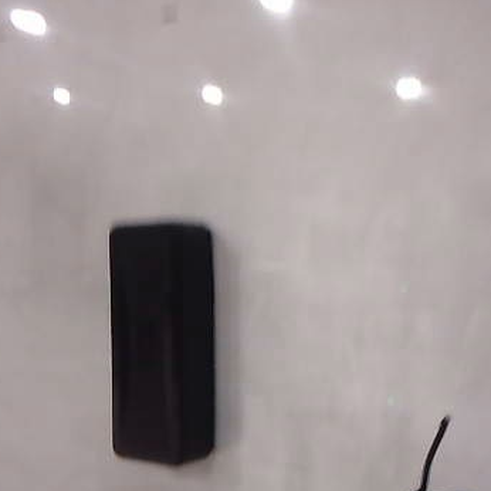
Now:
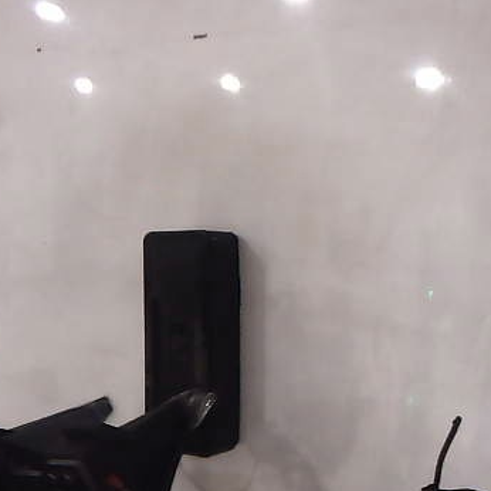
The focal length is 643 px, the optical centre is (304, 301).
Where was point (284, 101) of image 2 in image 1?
[258, 88]
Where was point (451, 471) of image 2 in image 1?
[440, 476]
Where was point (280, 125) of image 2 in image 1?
[254, 113]
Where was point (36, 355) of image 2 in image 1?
[1, 361]
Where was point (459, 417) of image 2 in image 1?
[447, 418]
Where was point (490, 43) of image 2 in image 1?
[473, 22]
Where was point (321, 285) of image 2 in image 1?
[299, 282]
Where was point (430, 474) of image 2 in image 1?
[417, 479]
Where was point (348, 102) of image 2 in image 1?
[325, 88]
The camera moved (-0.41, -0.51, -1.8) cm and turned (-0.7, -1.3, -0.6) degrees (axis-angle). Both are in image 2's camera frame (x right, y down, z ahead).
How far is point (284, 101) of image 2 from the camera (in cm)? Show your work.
Same point in image 1: (258, 88)
Lens distortion: small
With the camera's turn undone = (258, 88) rotated by (0.7, 1.3, 0.6) degrees = (275, 79)
Shift in y = 79 − 101 = -22 px
Pixels from centre = 79 − 301 = -222 px
Depth = (focal length × move down − pixels from centre × move ahead) / shift = (643 × (-0.51) − (-222) × (-1.8)) / (-22) = (-327.93 − 399.6) / (-22) = -727.53 / (-22) = 33.1 cm
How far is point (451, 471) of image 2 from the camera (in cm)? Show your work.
Same point in image 1: (440, 476)
Lens distortion: small
With the camera's turn undone = (440, 476) rotated by (0.7, 1.3, 0.6) degrees = (453, 470)
Shift in x = 453 − 451 = 2 px, too small to triangulate
Depth ≈ 30.7 cm
